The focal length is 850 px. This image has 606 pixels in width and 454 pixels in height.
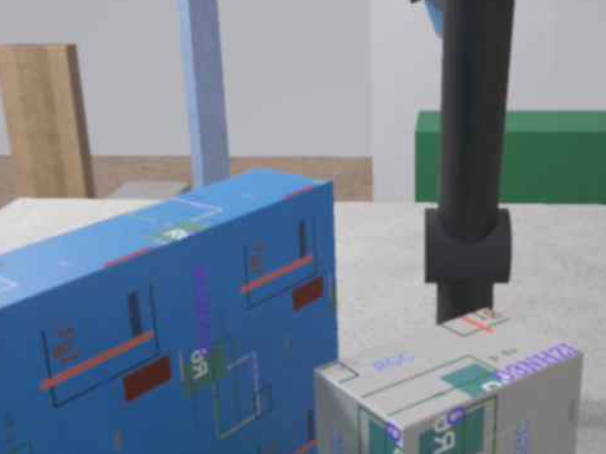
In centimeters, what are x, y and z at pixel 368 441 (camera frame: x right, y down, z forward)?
(2.6, 8.7, 34.1)

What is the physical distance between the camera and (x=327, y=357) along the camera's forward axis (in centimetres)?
49.4

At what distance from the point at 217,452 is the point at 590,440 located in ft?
0.930

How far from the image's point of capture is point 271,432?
46.3cm

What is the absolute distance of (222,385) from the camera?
0.425 m

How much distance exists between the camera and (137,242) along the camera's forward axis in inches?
15.07

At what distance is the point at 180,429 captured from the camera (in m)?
0.406

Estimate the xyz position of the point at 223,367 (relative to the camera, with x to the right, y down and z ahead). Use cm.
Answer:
(-3.9, 7.0, 42.3)

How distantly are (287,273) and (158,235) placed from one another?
8.5 cm

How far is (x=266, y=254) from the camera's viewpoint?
0.434 meters

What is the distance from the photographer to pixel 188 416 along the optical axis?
16.09 inches

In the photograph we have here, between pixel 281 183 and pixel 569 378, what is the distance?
0.616 feet

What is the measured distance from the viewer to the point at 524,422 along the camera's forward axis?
1.177 feet

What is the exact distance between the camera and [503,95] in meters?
0.510

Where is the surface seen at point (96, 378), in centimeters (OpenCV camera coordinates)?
(-8.7, 6.4, 36.0)
